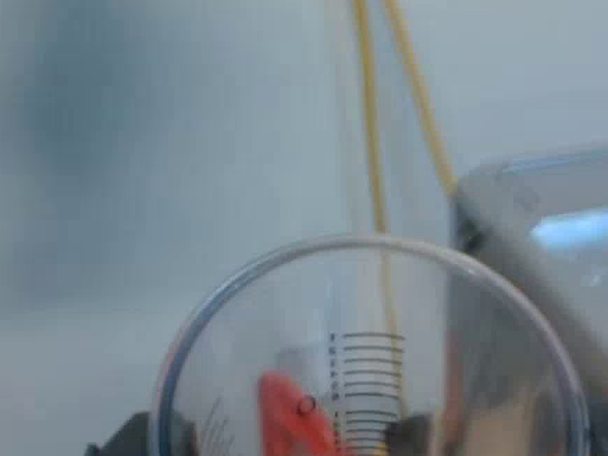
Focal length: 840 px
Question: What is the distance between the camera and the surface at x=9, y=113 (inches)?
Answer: about 38.2 in

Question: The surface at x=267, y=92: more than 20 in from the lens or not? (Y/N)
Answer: Y

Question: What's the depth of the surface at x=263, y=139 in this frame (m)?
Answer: about 1.033 m

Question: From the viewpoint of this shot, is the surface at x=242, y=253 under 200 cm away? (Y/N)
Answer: Y

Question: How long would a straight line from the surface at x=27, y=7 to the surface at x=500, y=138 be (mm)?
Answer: about 568 mm

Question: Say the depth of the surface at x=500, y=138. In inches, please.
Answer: about 42.0 in

